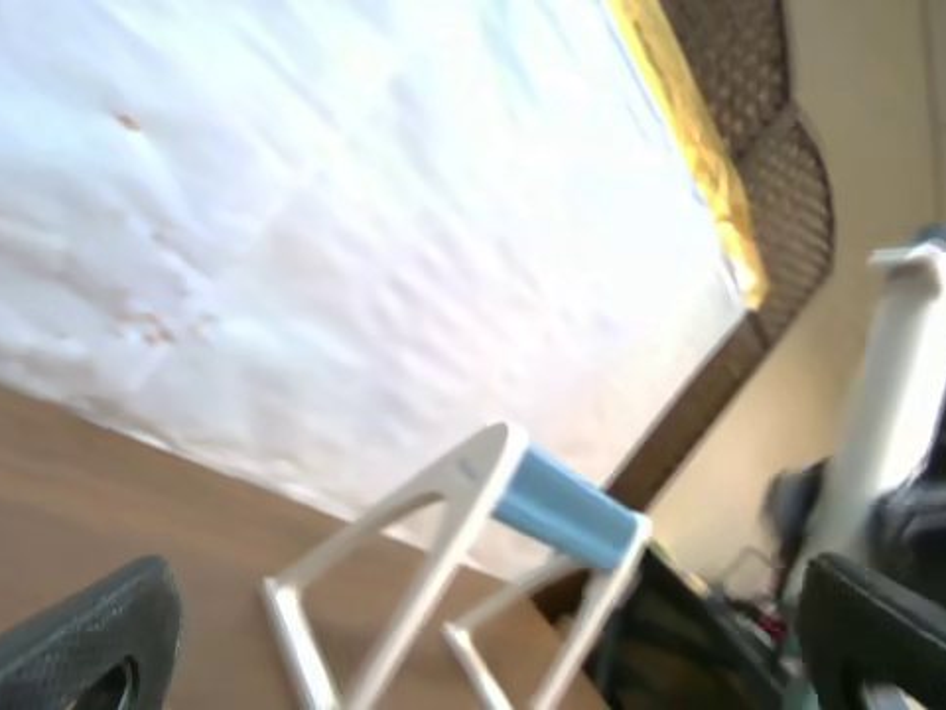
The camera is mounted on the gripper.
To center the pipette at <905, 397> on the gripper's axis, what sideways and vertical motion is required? 15.7 cm to the right / 4.9 cm down.
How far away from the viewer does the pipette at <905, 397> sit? 24.5 cm.
